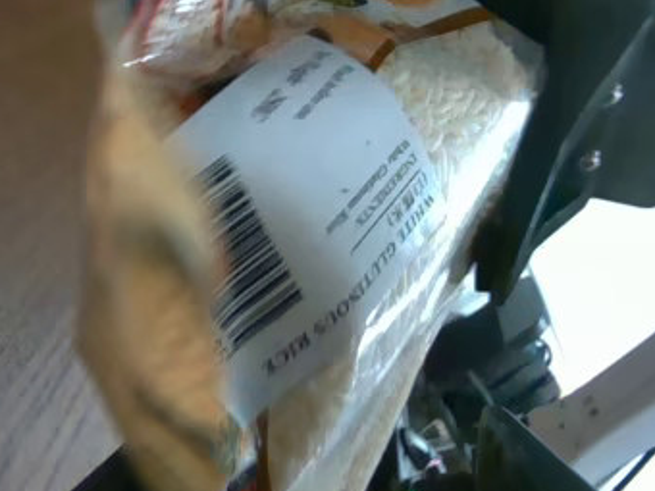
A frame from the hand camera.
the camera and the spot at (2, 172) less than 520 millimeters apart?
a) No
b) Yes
b
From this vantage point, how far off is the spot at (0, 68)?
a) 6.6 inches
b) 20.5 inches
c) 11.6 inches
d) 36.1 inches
c
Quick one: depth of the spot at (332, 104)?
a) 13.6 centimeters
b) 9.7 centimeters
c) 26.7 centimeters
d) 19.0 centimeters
b
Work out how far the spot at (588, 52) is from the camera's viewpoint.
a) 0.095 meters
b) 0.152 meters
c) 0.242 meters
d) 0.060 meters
b
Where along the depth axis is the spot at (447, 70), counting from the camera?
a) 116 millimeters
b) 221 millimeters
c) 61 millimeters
a
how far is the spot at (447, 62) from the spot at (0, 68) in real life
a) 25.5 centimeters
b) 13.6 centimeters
a
